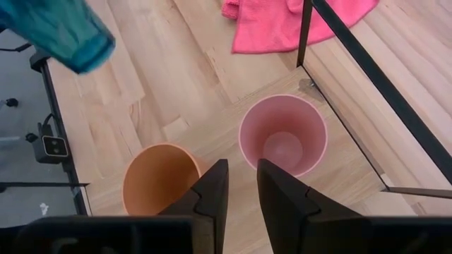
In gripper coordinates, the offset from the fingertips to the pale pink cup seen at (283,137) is 0.070 m right, 0.066 m down and 0.200 m forward.
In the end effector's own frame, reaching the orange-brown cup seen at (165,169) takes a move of 0.083 m left, 0.087 m down and 0.146 m forward.
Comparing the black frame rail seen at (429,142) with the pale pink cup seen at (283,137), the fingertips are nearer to the black frame rail.
